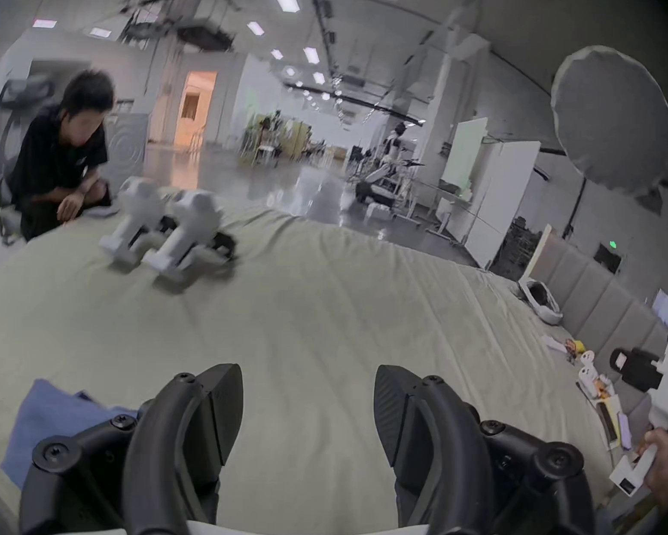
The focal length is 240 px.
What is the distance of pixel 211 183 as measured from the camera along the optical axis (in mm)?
2989

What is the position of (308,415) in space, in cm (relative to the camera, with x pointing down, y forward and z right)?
(19.5, 28.4, -3.0)

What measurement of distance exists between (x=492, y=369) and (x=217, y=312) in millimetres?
604

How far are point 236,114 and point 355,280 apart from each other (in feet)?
22.22

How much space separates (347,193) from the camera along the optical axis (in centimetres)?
449.9

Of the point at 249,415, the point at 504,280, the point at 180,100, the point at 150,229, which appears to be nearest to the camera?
the point at 249,415

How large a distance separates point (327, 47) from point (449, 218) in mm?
5603

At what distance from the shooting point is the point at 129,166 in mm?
1604

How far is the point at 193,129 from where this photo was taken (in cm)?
537.3

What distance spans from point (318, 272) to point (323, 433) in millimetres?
411

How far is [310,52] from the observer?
5.09m

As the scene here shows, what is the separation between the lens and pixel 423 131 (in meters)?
5.20

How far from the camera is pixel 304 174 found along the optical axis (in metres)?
5.11

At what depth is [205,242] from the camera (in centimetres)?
48.6

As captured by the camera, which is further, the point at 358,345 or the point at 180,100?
the point at 180,100

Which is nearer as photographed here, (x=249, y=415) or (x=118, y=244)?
(x=249, y=415)

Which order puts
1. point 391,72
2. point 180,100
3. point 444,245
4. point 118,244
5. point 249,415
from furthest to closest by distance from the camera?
point 391,72 > point 180,100 > point 444,245 > point 118,244 > point 249,415

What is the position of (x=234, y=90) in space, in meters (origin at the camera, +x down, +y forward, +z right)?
(-4.709, 4.976, -2.519)

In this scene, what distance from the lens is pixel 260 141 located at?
538.7 centimetres

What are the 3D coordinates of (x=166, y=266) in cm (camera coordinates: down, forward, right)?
(0.0, 36.8, -29.9)

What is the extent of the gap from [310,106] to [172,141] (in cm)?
415.6

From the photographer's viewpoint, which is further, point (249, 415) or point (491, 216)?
point (491, 216)

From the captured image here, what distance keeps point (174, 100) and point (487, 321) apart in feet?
26.26
